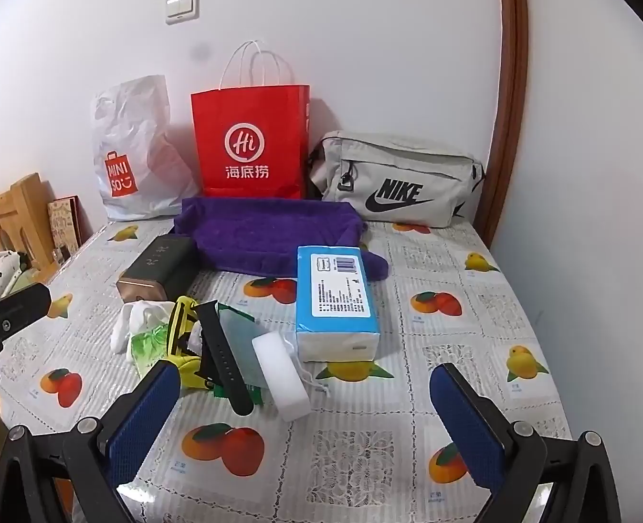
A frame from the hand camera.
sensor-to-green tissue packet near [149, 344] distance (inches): 11.1
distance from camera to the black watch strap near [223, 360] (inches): 10.6
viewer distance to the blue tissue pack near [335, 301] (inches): 13.0
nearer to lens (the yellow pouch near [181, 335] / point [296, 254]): yellow pouch near [181, 335]
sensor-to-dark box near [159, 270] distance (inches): 13.9
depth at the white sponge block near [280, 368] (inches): 10.1
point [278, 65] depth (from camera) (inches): 22.3
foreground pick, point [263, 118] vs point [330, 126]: point [263, 118]
